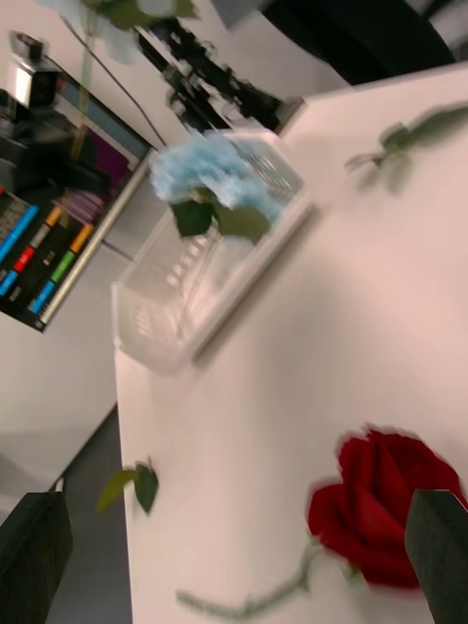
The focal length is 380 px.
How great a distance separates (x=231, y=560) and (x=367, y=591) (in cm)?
14.0

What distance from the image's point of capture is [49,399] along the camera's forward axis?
8.560 feet

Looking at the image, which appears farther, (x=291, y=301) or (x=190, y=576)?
(x=291, y=301)

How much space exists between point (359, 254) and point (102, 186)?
0.291m

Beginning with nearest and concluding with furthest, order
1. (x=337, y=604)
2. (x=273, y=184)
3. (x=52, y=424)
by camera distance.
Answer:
(x=337, y=604) → (x=273, y=184) → (x=52, y=424)

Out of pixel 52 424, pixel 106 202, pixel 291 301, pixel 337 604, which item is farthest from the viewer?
pixel 52 424

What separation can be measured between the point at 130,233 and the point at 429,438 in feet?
7.180

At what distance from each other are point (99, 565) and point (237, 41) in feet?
9.359

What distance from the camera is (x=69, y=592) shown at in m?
2.065

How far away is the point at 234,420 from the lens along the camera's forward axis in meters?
0.449

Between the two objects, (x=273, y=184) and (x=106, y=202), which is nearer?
(x=273, y=184)

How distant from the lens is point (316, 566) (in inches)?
11.21

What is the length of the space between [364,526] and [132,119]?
7.377ft

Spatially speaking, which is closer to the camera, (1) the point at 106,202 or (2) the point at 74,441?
(1) the point at 106,202

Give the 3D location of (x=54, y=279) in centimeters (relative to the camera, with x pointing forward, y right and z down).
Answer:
(176.7, -80.9, -15.8)

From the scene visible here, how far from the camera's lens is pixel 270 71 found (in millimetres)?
2153

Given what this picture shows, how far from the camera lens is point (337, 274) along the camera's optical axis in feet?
1.423

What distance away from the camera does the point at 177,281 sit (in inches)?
30.75

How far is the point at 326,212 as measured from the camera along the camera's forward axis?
0.518m

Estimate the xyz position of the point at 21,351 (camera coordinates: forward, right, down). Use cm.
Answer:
(238.7, -129.7, 23.9)

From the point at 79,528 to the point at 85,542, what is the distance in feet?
0.532

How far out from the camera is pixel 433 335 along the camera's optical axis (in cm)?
30.5

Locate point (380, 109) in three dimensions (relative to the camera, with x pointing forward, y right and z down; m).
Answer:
(0.538, 0.215, -0.289)
